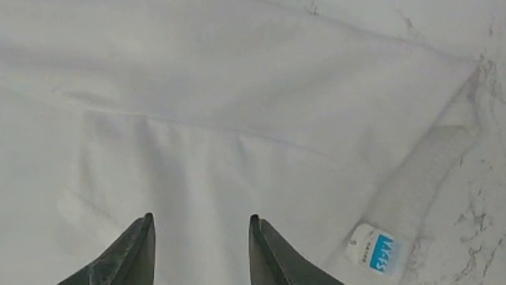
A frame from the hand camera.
Does shifting the gripper rightward move it away from the white cloth at (25, 90)? Reply YES or NO.
Answer:
YES
Down or up: in the picture, where is the small blue label compared with the white cloth at (25, 90)?
Answer:
down
When the small blue label is moved to the white cloth at (25, 90), does it go right or left in the photo?
Answer:
left
